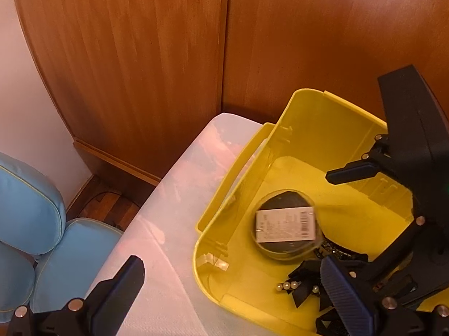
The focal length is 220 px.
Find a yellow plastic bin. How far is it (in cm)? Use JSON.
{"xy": [321, 131], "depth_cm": 25.3}
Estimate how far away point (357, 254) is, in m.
0.215
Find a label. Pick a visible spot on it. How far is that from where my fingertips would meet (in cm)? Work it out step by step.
Where the fingertips would meet: pixel (231, 254), depth ≈ 13.1 cm
Label: pixel (287, 224), depth ≈ 22.6 cm
Ahead = object depth − fingertip depth = 22.6 − 13.1 = 9.5 cm
Right of the fingertips ≈ 5.8 cm
Down from the fingertips ≈ -0.6 cm
Straight-line distance = √(ahead² + right² + down²) = √(9.5² + 5.8² + (-0.6)²) = 11.1 cm
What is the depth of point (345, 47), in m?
0.213
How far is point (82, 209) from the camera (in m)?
1.027
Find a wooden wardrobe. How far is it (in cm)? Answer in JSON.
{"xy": [142, 50], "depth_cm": 31.3}
